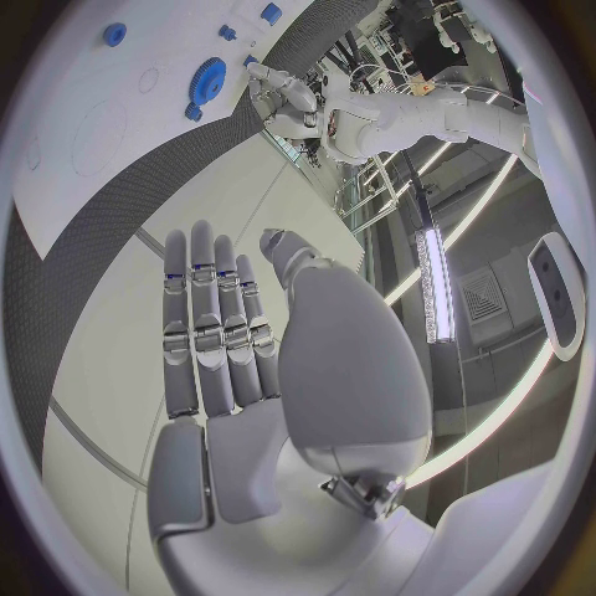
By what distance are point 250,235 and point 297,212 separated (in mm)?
462

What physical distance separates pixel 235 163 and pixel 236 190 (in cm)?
17.6

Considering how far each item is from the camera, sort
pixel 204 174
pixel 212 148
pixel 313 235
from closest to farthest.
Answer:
pixel 212 148 < pixel 204 174 < pixel 313 235

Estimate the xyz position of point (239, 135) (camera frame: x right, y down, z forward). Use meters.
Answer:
(-0.178, -0.422, 0.435)

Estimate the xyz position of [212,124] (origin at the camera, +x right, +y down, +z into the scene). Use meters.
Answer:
(-0.172, -0.296, 0.262)

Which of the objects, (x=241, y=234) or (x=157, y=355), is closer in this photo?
(x=157, y=355)

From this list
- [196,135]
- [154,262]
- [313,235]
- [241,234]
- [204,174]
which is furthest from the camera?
[313,235]

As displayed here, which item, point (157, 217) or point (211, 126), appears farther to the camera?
point (157, 217)

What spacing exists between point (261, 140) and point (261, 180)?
291 millimetres

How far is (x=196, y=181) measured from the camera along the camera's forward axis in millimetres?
904

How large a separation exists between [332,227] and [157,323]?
5.273ft

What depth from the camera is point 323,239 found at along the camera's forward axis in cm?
158.4

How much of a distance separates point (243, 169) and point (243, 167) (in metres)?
0.02

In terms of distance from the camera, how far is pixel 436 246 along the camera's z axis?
0.53 meters

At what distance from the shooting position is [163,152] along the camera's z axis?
0.604 ft

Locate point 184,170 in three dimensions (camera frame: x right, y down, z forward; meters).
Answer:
(-0.246, -0.229, 0.290)

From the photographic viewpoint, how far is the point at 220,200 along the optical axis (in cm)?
103.3

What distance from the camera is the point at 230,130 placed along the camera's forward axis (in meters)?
0.36

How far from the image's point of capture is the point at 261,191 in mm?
1221

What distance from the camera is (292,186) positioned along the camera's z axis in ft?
4.44

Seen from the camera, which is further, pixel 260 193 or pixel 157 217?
pixel 260 193

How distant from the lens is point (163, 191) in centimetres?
25.9

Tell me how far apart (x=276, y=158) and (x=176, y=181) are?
1.21 meters
